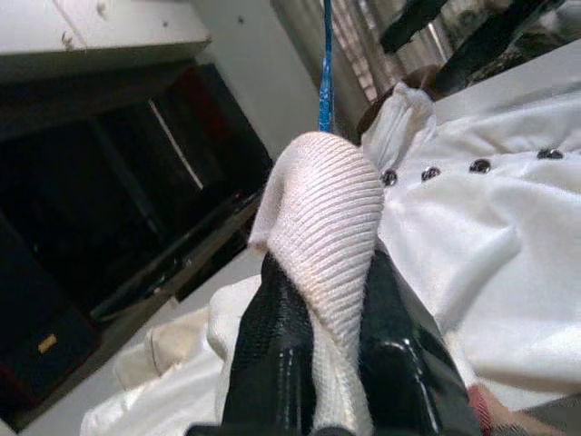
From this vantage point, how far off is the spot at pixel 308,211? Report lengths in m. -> The depth is 0.063m.
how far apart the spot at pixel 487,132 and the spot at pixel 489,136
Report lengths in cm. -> 0.3cm
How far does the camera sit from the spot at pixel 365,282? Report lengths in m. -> It's 0.063m away.
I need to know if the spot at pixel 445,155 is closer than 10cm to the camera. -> No
